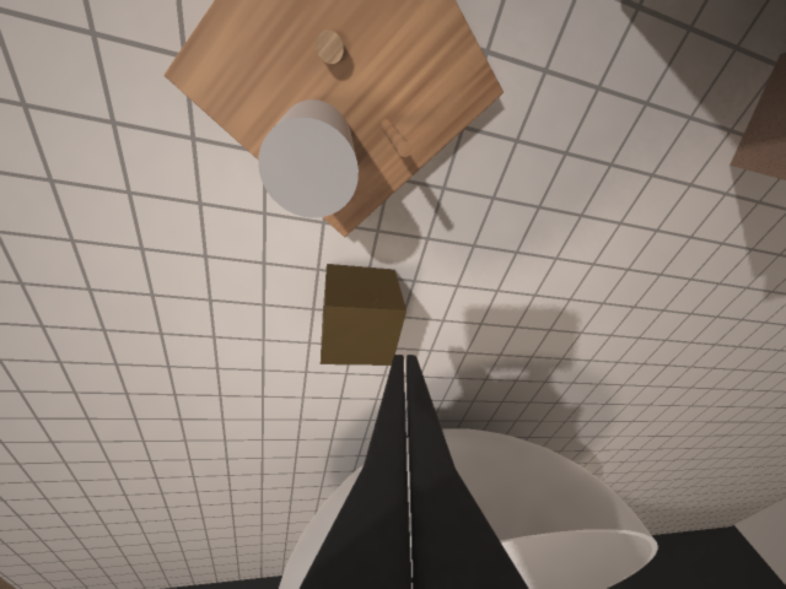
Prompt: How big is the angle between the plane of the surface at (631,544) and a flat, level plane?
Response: around 86 deg

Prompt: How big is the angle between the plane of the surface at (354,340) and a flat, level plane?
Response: around 0 deg

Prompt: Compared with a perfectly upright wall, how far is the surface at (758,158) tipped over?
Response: around 0 deg

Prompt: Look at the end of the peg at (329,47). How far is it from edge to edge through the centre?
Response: around 9mm

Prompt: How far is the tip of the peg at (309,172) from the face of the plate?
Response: around 45mm

